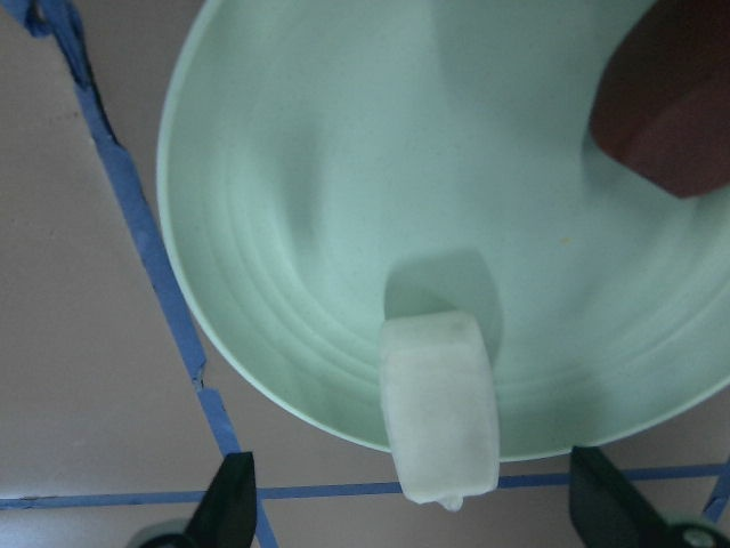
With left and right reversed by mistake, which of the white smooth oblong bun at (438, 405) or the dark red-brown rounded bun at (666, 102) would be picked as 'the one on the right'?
the white smooth oblong bun
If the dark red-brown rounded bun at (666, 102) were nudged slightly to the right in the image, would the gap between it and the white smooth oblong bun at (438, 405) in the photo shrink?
no
